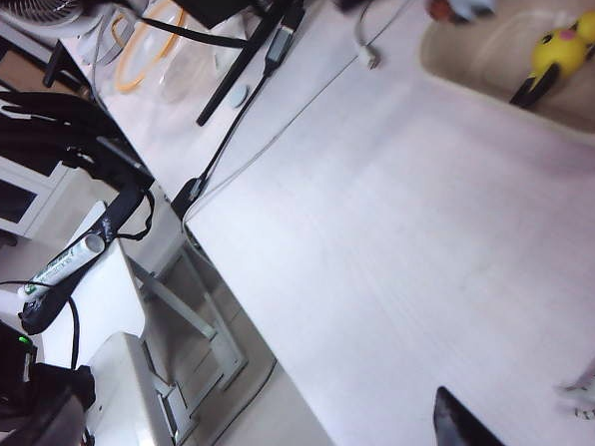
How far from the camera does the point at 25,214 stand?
333.3 cm

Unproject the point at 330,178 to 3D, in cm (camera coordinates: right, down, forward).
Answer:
(3.1, -4.1, 41.5)

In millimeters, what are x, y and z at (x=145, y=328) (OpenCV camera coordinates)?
(-399, 277, 1198)

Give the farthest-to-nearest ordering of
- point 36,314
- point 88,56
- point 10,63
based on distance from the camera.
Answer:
point 10,63 > point 36,314 > point 88,56

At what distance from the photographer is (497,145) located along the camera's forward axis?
318 millimetres

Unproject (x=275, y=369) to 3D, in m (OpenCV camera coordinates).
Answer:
(-0.069, 0.450, 1.397)

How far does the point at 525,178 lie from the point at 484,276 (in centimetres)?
7.1

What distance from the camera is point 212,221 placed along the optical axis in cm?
51.2

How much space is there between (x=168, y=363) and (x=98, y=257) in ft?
1.674

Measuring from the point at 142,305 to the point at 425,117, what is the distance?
1.063 meters

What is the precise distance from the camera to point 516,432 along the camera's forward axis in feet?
0.800

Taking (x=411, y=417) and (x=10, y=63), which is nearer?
(x=411, y=417)

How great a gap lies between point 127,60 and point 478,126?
1.996 feet

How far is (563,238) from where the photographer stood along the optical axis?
0.266 metres

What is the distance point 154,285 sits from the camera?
5.330ft

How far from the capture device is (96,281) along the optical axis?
1.465 m

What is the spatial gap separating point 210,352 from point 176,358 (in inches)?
7.83

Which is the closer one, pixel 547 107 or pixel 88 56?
pixel 547 107

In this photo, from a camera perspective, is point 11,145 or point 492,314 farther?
point 11,145

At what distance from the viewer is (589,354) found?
0.774 ft

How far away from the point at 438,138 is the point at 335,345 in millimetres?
178

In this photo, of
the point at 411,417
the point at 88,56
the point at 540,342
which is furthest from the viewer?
the point at 88,56

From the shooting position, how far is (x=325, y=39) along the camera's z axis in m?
0.507
